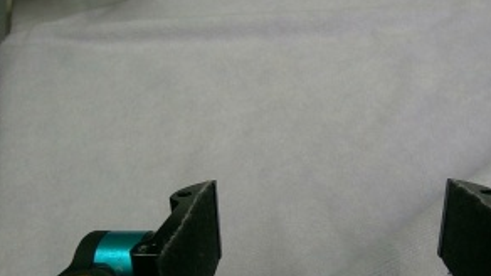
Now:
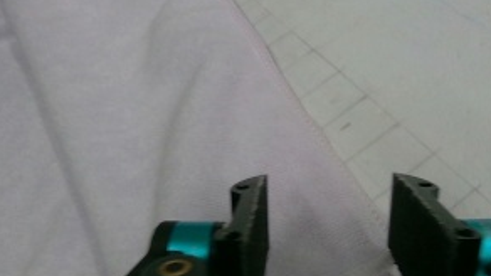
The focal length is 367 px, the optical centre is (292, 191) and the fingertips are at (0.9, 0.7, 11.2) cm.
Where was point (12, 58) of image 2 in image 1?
[159, 56]
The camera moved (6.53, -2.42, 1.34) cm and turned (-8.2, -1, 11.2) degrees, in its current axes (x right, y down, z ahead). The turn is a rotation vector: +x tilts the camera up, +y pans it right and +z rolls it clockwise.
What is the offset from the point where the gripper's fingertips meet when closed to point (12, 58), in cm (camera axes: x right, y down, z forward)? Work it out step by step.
Same point in image 1: (159, 56)
Lens distortion: small
Without the rotation = (159, 56) rotated by (8.2, 1, -11.2) degrees = (128, 24)
Shift in x = 128 - 12 = 116 px
Pixels from centre = 128 - 292 = -164 px
Depth = (focal length * move right - pixels from centre * move ahead) / shift = (367 * 6.53 - (-164) * 1.34) / 116 = (2396.51 - (-219.76)) / 116 = 2616.27 / 116 = 22.6 cm
Right of the camera ≈ -17.4 cm
Down from the camera ≈ -8.3 cm
Offset = (right, down, depth) - fingertips = (-17.4, -8.3, 22.6) - (0.9, 0.7, 11.2) = (-18.3, -9.0, 11.4) cm
Between the fingers? no
